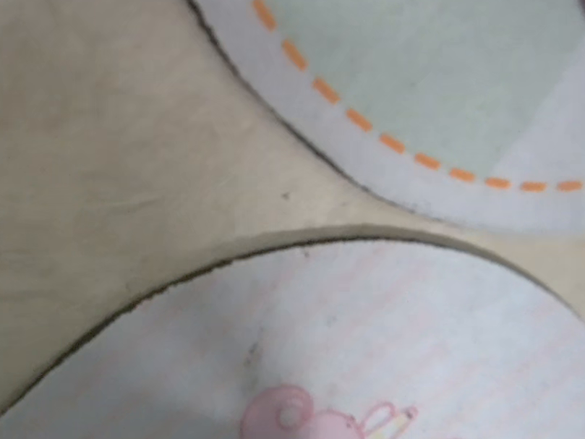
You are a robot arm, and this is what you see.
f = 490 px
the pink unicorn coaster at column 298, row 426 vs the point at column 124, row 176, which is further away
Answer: pink unicorn coaster at column 298, row 426
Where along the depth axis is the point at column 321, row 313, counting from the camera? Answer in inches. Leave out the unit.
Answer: 3.4
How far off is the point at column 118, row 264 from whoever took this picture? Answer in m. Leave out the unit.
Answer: 0.070
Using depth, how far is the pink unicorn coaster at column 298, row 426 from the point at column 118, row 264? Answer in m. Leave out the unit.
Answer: 0.044
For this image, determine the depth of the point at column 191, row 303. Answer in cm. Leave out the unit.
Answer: 7.6
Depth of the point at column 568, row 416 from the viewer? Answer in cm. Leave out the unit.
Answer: 11.8
